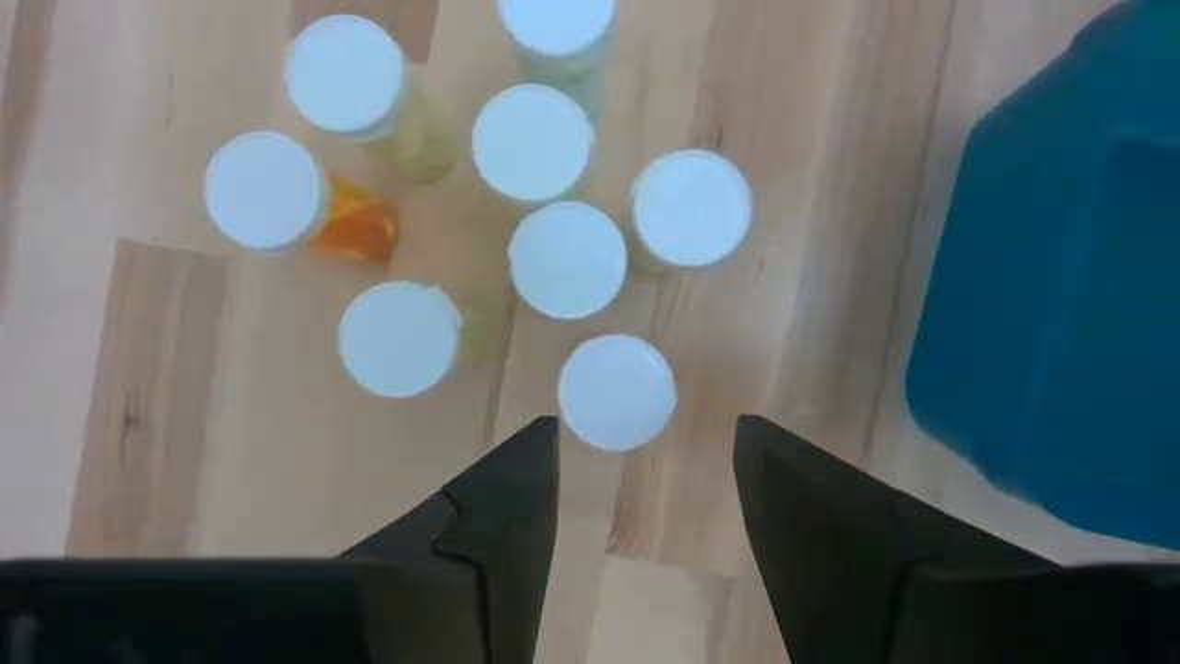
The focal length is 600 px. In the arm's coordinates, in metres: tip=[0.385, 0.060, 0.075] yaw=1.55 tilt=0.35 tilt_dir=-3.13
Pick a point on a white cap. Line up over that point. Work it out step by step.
White cap: at (616, 386)
Going straight down, the gripper lands at: (643, 418)
Offset right in the picture ≈ -0.006 m
Offset up in the picture ≈ 0.008 m
Picture right, in the arm's axes = (cos(yaw), sin(yaw)) = (cos(1.55), sin(1.55)) = (0.021, 1.000)
Picture up, in the arm's axes = (-sin(yaw), cos(yaw)) = (-1.000, 0.021)
Move = offset right * picture right + offset up * picture up = -0.006 * (0.021, 1.000) + 0.008 * (-1.000, 0.021) = (-0.008, -0.006) m
Goal = tip + move = (0.385, 0.060) + (-0.008, -0.006) = (0.377, 0.054) m
Distance to move = sqrt((-0.008)^2 + (-0.006)^2) = 0.010 m
Lined up before the move (within 0.02 m)? 0.010 < 0.02, so yes
